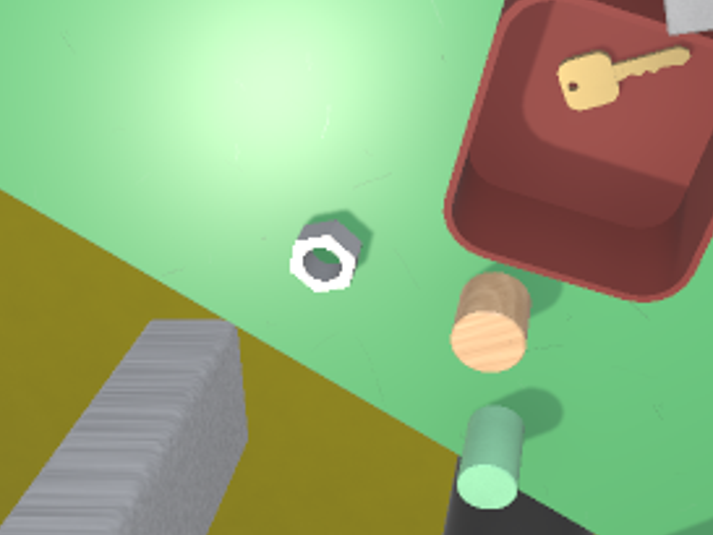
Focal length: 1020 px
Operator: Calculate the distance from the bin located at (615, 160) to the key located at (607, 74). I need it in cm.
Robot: 3.8 cm
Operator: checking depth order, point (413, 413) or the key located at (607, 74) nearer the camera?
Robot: The key located at (607, 74)
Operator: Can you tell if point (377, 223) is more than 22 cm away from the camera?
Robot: Yes
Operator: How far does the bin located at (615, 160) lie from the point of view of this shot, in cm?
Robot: 38.6 cm
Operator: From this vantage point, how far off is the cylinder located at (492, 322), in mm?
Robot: 407 mm
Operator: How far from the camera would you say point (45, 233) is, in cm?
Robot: 169.9 cm
